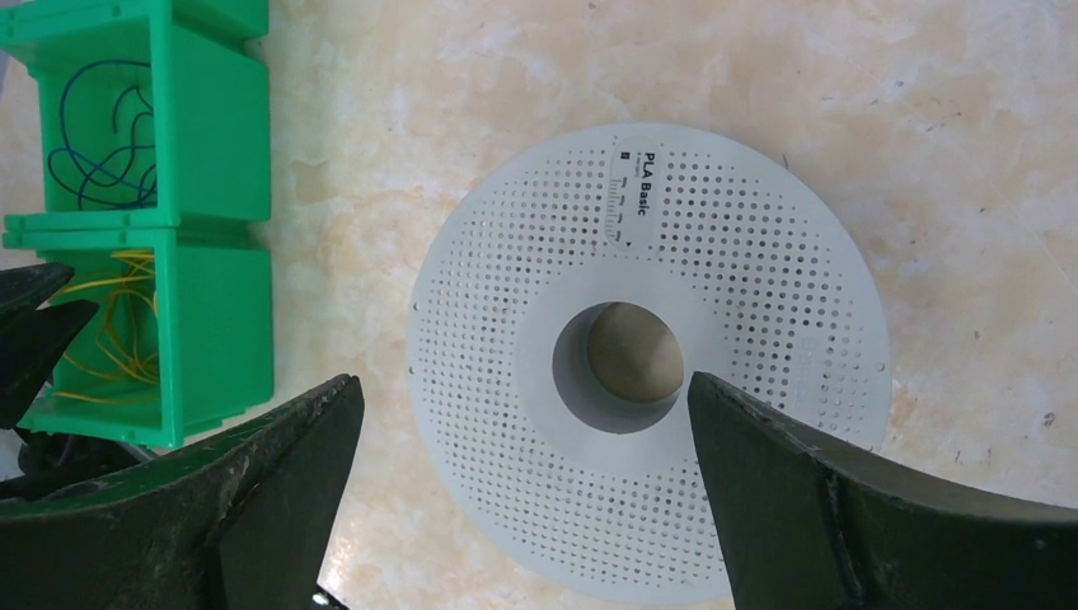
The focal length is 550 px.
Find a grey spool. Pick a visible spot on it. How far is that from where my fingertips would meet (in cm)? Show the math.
Where the fingertips would meet: at (524, 385), depth ≈ 14.9 cm
Grey spool: at (641, 215), depth ≈ 22.0 cm
Ahead = object depth - fingertip depth = 22.0 - 14.9 = 7.1 cm
Right of the fingertips ≈ 4.5 cm
Down from the fingertips ≈ -5.8 cm
Total distance = √(ahead² + right² + down²) = √(7.1² + 4.5² + (-5.8)²) = 10.2 cm
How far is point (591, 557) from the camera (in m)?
0.234
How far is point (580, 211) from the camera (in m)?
0.228
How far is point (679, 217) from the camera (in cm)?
21.5
